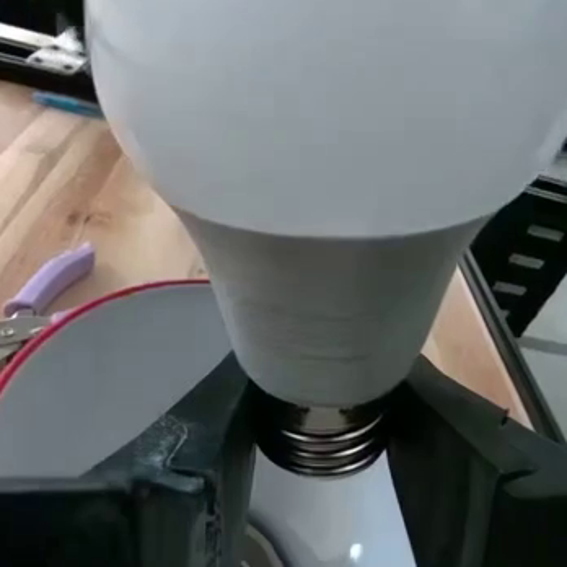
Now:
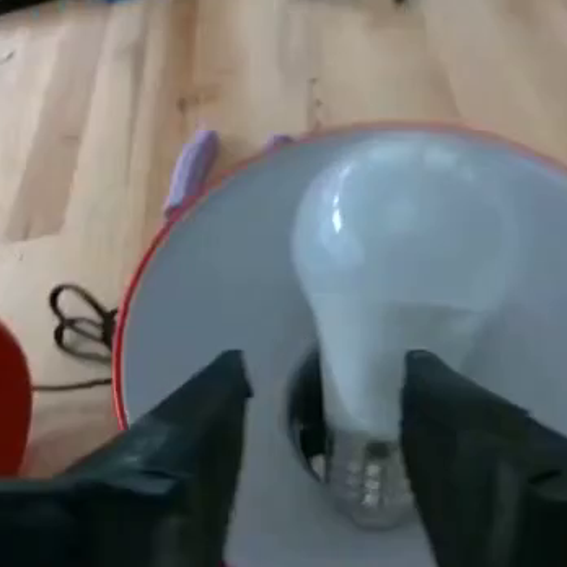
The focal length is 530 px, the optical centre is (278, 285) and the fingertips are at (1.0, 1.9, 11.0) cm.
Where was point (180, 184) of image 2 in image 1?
[37, 287]
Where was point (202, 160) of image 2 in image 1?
[73, 273]
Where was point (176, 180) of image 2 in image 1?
[35, 281]
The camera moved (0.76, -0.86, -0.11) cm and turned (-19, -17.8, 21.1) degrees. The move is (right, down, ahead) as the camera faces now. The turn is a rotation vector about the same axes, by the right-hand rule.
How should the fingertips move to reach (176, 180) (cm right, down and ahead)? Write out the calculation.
In image 1: (35, 281)
Lens distortion: small, but the parallax is too slight for a reliable depth
Depth by eye ≈ 33.9 cm
Right of the camera = (x - centre x) · depth / focal length = (176 - 278) · 33.9 / 530 = -6.5 cm
Down from the camera = (y - centre y) · depth / focal length = (180 - 285) · 33.9 / 530 = -6.7 cm
From the fingertips = (right, down, depth) - fingertips = (-6.5, -6.7, 33.9) - (1.0, 1.9, 11.0) = (-7.5, -8.6, 22.9) cm
Between the fingers? no
